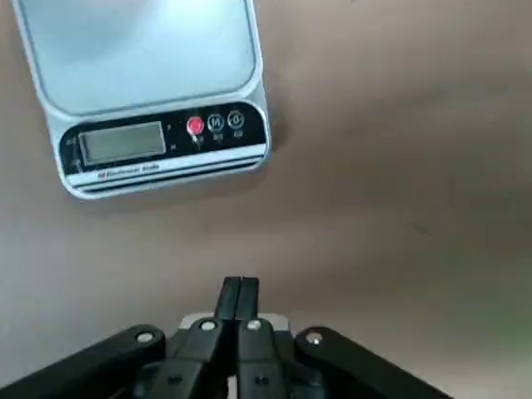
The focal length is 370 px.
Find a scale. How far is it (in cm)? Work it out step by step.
Location: (140, 37)
Edge pixels: (32, 76), (257, 37)
Apparent size = √((257 − 32)² + (76 − 37)²) = 228 px
Real size ≈ 14.3 cm
Distance = focal length × real size ÷ apparent size = 370 × 14.3 ÷ 228 = 23.2 cm
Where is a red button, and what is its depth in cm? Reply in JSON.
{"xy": [195, 124], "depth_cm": 25.9}
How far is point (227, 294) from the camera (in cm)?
13.3
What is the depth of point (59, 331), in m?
0.28
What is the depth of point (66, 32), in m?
0.22
